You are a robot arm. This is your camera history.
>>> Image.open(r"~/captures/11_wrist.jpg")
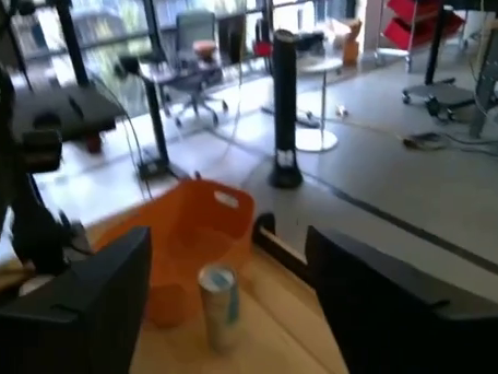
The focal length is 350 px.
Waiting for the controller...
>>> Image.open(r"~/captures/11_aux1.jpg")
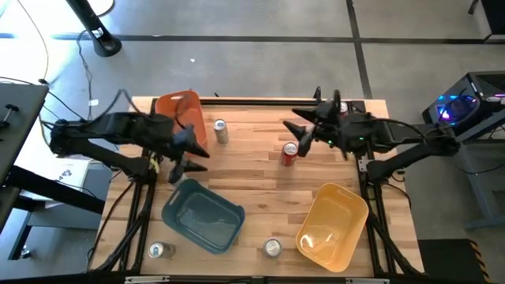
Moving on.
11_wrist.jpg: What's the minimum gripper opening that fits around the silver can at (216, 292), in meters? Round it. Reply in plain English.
0.05 m or so.

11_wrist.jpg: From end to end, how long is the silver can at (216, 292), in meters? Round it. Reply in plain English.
I'd guess 0.12 m.

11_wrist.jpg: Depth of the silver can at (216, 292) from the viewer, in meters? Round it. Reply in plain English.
The camera is 0.46 m from the silver can at (216, 292).

